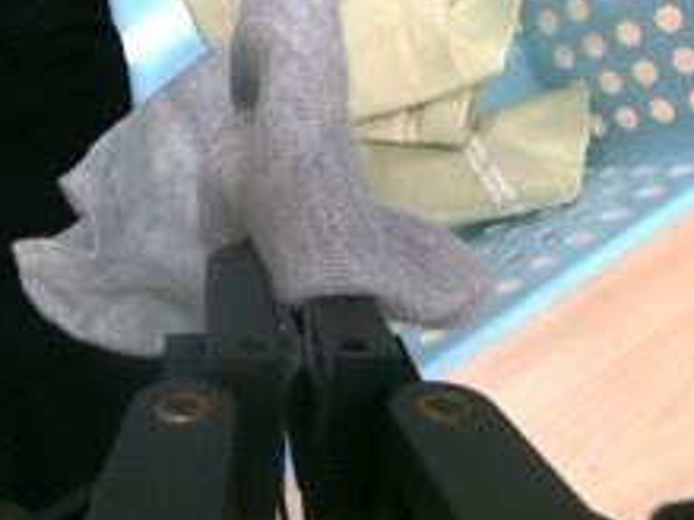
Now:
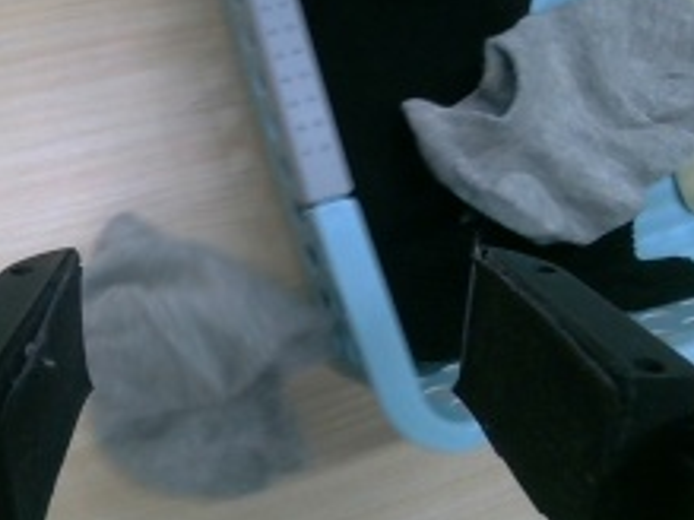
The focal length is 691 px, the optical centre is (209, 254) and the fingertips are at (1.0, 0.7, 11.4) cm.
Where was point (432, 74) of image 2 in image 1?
[38, 205]
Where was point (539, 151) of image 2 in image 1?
[153, 261]
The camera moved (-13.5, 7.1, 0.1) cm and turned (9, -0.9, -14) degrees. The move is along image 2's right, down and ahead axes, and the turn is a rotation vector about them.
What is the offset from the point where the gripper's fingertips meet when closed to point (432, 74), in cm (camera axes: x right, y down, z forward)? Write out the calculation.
In image 1: (38, 205)
Lens distortion: small
With the camera's turn undone = (38, 205) rotated by (-9, 0.9, 14) degrees = (54, 274)
Shift in x = 54 - 432 = -378 px
Pixels from centre = 54 - 209 = -155 px
Depth = (focal length * move right - pixels from centre * move ahead) / shift = (691 * (-13.5) - (-155) * 0.1) / (-378) = (-9328.5 - (-15.5)) / (-378) = -9313 / (-378) = 24.6 cm
Right of the camera = (x - centre x) * depth / focal length = (432 - 209) * 24.6 / 691 = 7.9 cm
Down from the camera = (y - centre y) * depth / focal length = (74 - 254) * 24.6 / 691 = -6.4 cm
Offset = (right, down, depth) - fingertips = (7.9, -6.4, 24.6) - (1.0, 0.7, 11.4) = (6.9, -7.1, 13.2) cm
Would the fingertips close on that exact spot? no
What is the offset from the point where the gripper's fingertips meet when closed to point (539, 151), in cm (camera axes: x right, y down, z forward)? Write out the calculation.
In image 1: (153, 261)
Lens distortion: small
With the camera's turn undone = (153, 261) rotated by (-9, 0.9, 14) degrees = (150, 357)
Shift in x = 150 - 539 = -389 px
Pixels from centre = 150 - 209 = -59 px
Depth = (focal length * move right - pixels from centre * move ahead) / shift = (691 * (-13.5) - (-59) * 0.1) / (-389) = (-9328.5 - (-5.9)) / (-389) = -9322.6 / (-389) = 24.0 cm
Right of the camera = (x - centre x) * depth / focal length = (539 - 209) * 24.0 / 691 = 11.5 cm
Down from the camera = (y - centre y) * depth / focal length = (151 - 254) * 24.0 / 691 = -3.6 cm
Offset = (right, down, depth) - fingertips = (11.5, -3.6, 24.0) - (1.0, 0.7, 11.4) = (10.5, -4.3, 12.6) cm
Would the fingertips close on that exact spot? no
